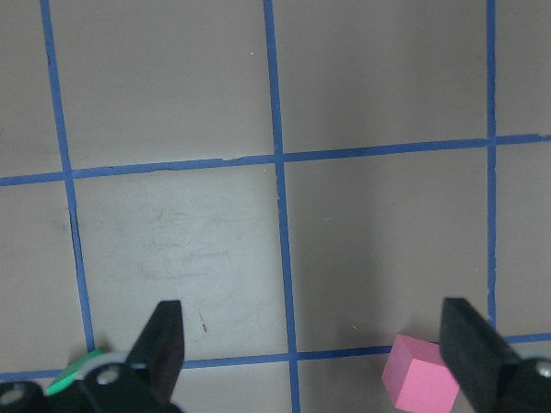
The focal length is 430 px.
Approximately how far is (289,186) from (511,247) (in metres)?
0.27

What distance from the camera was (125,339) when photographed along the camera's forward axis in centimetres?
50.7

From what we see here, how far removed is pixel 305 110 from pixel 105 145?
0.731ft

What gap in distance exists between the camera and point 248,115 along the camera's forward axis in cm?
47.0

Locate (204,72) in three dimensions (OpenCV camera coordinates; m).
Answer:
(-0.077, -0.145, 0.464)

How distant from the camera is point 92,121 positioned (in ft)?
1.55

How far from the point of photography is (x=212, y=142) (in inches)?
18.68

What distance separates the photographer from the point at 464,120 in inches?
18.56

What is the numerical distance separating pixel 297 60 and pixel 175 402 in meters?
0.42

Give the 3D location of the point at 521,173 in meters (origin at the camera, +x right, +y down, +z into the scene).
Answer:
(0.276, -0.037, 0.480)

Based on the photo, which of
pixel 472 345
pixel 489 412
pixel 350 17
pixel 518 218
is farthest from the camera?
pixel 518 218

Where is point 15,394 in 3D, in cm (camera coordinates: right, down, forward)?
(-5.6, 4.0, 9.3)

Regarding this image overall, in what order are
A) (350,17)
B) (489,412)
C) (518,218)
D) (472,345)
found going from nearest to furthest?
(489,412) < (472,345) < (350,17) < (518,218)

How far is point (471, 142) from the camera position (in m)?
0.47

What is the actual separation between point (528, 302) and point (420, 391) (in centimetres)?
17.5

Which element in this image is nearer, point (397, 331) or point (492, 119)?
point (492, 119)

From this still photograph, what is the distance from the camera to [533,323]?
1.658ft

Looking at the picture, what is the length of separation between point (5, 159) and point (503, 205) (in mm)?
558

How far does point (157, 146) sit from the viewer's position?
475 mm

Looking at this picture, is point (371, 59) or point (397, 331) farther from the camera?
point (397, 331)

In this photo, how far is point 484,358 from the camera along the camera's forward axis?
0.11 meters

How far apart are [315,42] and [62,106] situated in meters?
0.28

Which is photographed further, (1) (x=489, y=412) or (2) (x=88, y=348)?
(2) (x=88, y=348)
